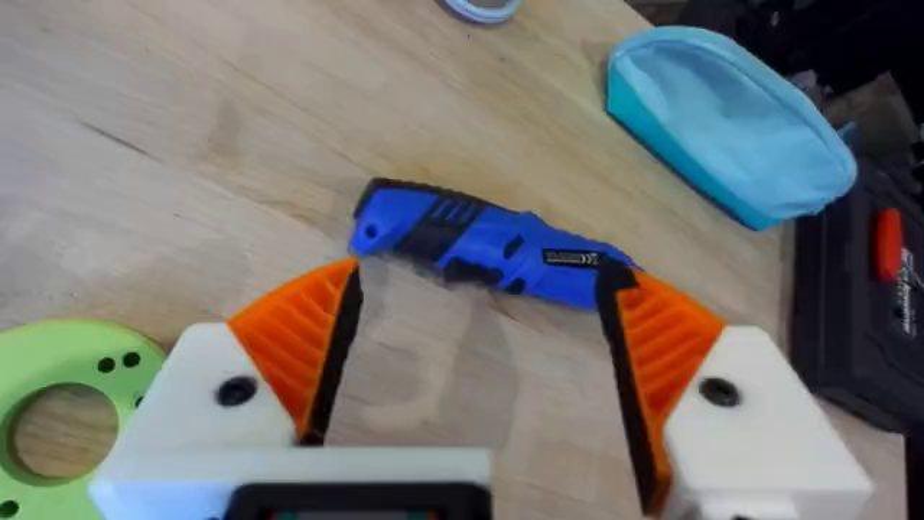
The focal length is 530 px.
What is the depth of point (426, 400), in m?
0.30
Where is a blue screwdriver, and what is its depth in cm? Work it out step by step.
Pixel: (491, 260)
Edges: (483, 284), (505, 208)
Size in the image = √((505 - 483)² + (284 - 208)²) = 79 px
True size ≈ 4.6 cm
Distance from the camera = focal length · true size / size in the image = 530 · 4.6 / 79 = 30.9 cm
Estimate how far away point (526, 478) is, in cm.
31.9
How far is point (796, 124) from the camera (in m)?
0.40
